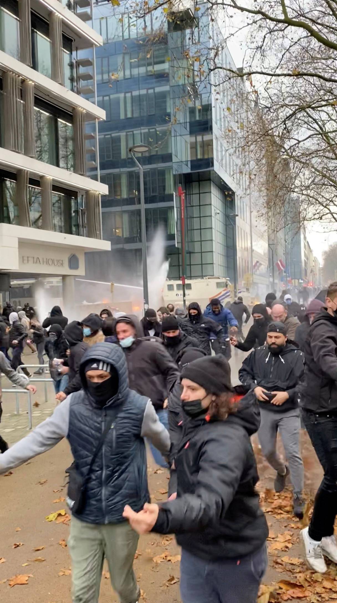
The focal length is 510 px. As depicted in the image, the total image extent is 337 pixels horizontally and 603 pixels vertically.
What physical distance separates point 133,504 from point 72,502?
326 mm

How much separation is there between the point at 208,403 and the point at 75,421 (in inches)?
36.3

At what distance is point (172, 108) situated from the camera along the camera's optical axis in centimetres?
4666

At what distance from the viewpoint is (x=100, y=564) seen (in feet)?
9.19

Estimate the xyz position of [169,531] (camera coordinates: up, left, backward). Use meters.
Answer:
(-0.80, 0.00, -1.76)

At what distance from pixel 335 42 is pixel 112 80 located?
5.13 meters

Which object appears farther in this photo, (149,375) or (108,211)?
(108,211)

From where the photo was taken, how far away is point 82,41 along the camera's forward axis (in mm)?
27578

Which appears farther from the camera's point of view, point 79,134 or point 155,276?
point 155,276

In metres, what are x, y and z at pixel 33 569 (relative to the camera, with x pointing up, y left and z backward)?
(-2.08, 1.04, -3.93)

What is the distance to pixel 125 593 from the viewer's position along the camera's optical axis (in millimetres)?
2920

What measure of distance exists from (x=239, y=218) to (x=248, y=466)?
72.9 m

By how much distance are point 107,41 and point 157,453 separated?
391 inches

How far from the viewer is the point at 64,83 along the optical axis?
25812mm

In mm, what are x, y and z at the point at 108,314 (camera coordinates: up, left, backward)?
(-295, 1319, -11164)

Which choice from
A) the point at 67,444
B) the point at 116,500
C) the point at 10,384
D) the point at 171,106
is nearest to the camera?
the point at 116,500

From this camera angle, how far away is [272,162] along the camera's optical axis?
38.5 feet

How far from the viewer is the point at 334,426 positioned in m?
3.57

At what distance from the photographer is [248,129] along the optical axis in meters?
11.2

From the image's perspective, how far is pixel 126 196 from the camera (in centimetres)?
5162

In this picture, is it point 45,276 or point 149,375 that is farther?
point 45,276

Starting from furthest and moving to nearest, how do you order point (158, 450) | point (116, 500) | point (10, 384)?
point (10, 384), point (158, 450), point (116, 500)

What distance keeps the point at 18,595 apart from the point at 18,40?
78.0 ft
